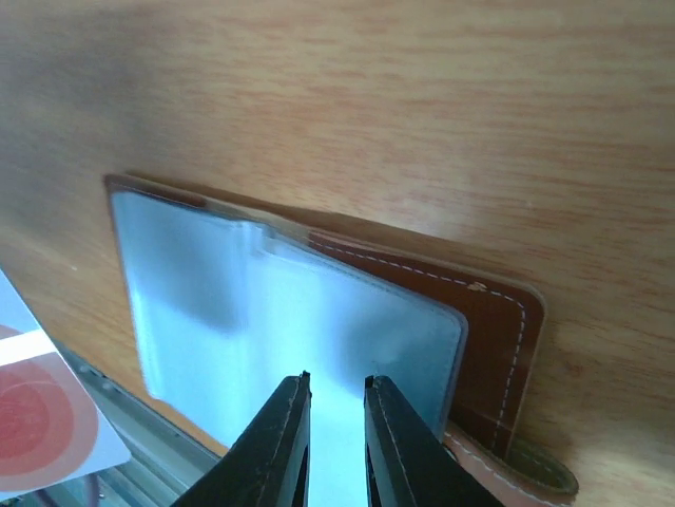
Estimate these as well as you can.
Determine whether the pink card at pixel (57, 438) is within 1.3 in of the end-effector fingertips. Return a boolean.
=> False
